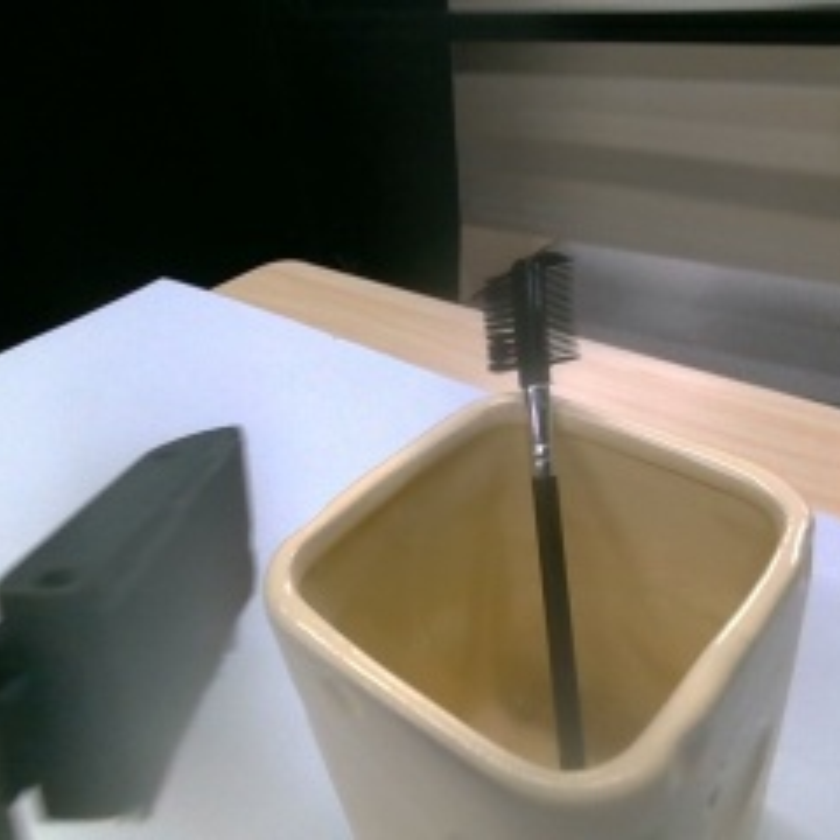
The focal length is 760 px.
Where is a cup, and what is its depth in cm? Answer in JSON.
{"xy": [400, 582], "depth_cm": 17.3}
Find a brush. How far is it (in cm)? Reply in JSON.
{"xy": [526, 295], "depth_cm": 15.6}
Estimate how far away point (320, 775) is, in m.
0.222
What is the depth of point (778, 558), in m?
0.129
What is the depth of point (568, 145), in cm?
148.9
